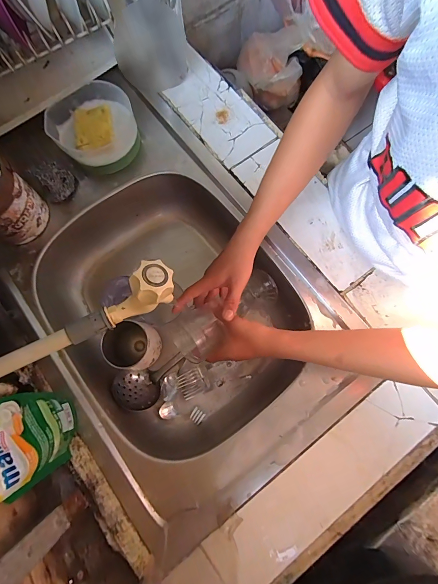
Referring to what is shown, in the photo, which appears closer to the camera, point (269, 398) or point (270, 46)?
point (269, 398)

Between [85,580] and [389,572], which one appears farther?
[389,572]

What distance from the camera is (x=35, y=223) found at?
52.1cm

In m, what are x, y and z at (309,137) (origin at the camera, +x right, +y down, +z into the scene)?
(0.116, -0.198, 0.382)

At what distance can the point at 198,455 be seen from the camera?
457 mm

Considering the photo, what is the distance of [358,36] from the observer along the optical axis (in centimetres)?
27.2

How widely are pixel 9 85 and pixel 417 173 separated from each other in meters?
0.693

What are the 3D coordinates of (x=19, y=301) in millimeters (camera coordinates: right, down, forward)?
(-345, 17, 515)

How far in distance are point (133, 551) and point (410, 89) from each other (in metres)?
0.612

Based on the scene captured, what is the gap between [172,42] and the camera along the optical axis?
54.1cm

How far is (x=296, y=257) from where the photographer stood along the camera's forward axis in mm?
512

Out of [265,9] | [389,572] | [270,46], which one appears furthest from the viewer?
[265,9]

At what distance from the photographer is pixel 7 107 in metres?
0.577

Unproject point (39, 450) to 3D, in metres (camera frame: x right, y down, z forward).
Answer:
(-0.230, 0.203, 0.383)

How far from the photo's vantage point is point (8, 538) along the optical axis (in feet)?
1.121

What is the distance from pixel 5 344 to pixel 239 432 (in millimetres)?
404

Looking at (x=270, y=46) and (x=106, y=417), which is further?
(x=270, y=46)

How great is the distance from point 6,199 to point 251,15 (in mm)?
1059

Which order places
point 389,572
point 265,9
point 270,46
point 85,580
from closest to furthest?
point 85,580
point 389,572
point 270,46
point 265,9

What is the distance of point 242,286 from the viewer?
1.447 feet

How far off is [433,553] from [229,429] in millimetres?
472

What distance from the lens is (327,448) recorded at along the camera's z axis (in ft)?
1.456

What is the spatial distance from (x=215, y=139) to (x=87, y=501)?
25.21 inches
